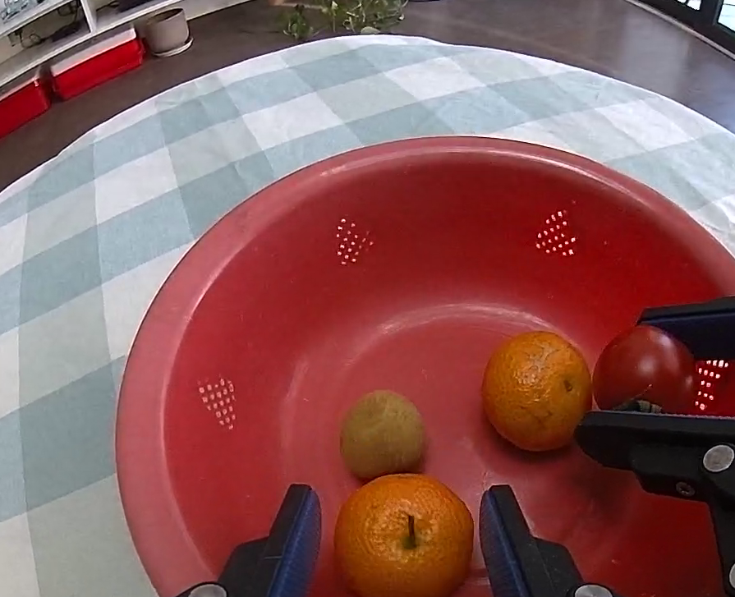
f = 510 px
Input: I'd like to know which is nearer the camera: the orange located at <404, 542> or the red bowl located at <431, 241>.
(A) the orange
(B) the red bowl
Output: (A)
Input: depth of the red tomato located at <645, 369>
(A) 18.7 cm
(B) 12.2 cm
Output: (B)
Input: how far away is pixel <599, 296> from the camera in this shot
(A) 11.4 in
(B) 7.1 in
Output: (B)
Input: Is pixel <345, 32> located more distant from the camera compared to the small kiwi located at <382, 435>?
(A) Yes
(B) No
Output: (A)
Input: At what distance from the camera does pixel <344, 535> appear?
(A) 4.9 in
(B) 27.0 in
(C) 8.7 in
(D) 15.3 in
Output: (A)
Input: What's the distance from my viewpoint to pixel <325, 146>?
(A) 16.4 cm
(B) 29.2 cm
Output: (B)
